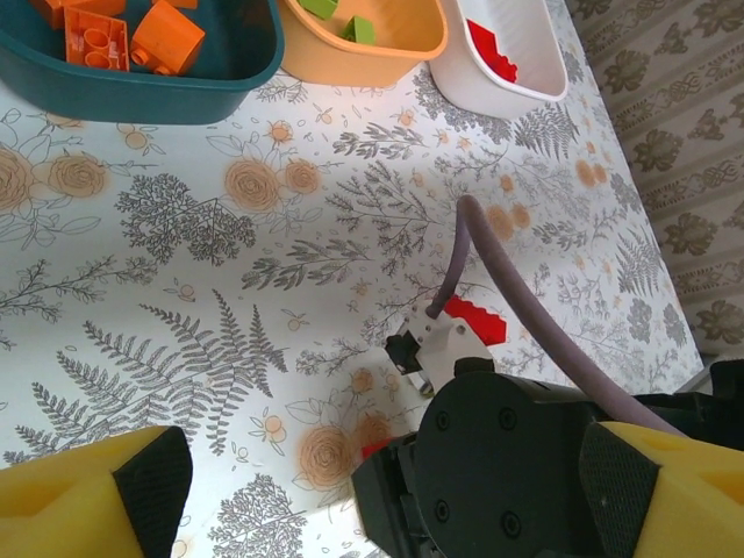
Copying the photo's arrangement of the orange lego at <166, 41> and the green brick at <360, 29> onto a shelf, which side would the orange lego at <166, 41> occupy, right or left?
left
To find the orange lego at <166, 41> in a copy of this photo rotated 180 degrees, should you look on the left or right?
right
